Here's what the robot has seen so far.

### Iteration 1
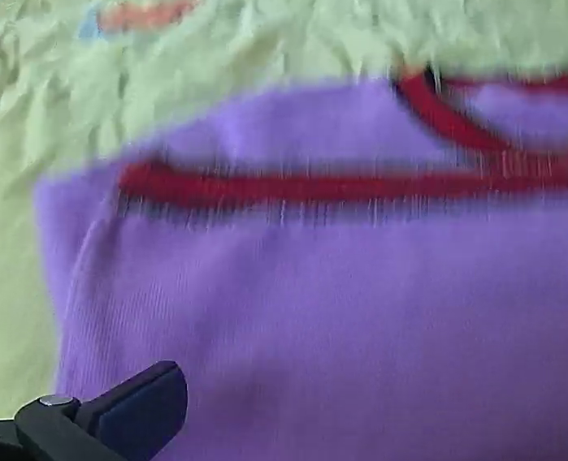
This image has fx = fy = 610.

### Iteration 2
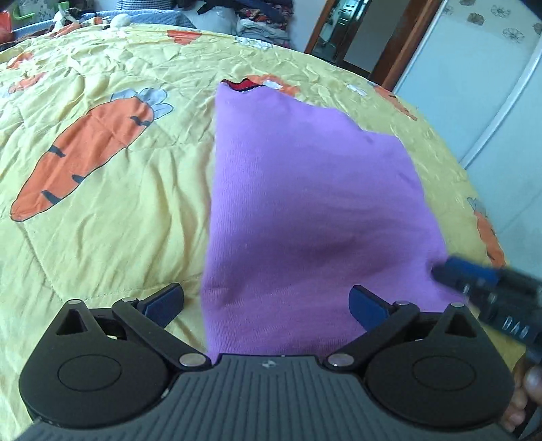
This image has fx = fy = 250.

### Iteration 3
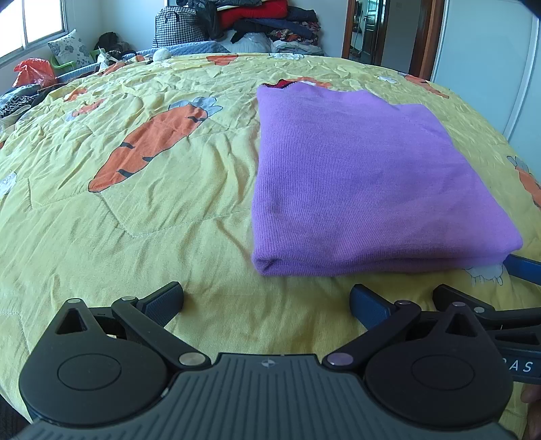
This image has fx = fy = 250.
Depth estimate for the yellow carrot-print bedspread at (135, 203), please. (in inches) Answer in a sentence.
In camera coordinates, the yellow carrot-print bedspread at (135, 203) has a depth of 7.8 inches.
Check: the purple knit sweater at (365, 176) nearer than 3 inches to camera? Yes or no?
No.
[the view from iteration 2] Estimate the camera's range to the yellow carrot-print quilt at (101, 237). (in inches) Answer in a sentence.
In camera coordinates, the yellow carrot-print quilt at (101, 237) has a depth of 5.8 inches.
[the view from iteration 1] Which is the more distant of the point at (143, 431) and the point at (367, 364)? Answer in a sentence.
Depth comparison of the point at (143, 431) and the point at (367, 364): the farther is the point at (367, 364).
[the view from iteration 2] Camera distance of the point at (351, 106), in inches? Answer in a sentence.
The range from the camera to the point at (351, 106) is 16.7 inches.
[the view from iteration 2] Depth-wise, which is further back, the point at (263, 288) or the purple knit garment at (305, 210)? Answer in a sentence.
Of the point at (263, 288) and the purple knit garment at (305, 210), the camera is farther from the purple knit garment at (305, 210).
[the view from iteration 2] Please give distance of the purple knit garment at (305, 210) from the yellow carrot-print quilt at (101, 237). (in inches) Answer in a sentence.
The distance of the purple knit garment at (305, 210) from the yellow carrot-print quilt at (101, 237) is about 5.8 inches.
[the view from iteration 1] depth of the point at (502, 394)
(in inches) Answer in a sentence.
The distance between the lens and the point at (502, 394) is 7.2 inches.
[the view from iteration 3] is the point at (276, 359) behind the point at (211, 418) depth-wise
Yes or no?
Yes.
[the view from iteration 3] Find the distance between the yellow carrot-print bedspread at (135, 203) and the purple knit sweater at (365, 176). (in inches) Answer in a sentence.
A straight line from the yellow carrot-print bedspread at (135, 203) to the purple knit sweater at (365, 176) would be 7.7 inches long.
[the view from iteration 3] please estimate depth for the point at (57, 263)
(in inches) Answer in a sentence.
The point at (57, 263) is at a depth of 5.9 inches.
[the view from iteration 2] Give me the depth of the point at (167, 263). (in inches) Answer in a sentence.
The point at (167, 263) lies at roughly 6.1 inches from the camera.
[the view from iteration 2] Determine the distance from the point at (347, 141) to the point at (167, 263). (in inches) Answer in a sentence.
The point at (347, 141) and the point at (167, 263) sit about 8.7 inches from each other.
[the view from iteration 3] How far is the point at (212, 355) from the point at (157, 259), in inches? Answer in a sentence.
The distance of the point at (212, 355) from the point at (157, 259) is about 3.0 inches.
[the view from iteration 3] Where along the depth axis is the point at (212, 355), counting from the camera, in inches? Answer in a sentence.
In camera coordinates, the point at (212, 355) has a depth of 4.6 inches.
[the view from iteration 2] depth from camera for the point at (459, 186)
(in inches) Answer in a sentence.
The point at (459, 186) is at a depth of 15.4 inches.
